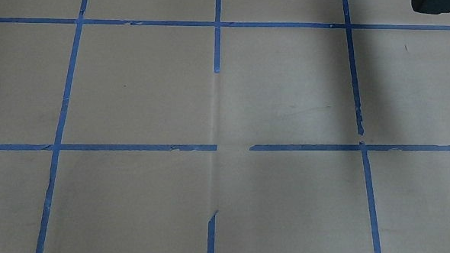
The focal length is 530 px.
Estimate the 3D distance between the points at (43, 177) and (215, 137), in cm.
26.9
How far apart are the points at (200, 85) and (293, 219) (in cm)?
26.8
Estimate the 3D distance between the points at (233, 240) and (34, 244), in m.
0.29
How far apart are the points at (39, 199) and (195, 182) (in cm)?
23.4
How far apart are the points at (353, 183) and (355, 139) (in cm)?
7.5
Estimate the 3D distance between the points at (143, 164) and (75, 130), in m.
0.13
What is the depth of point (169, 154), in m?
0.84
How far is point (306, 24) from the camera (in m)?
0.98
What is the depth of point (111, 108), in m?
0.88
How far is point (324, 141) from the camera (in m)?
0.87
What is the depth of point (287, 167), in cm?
84.0
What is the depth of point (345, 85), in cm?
92.3
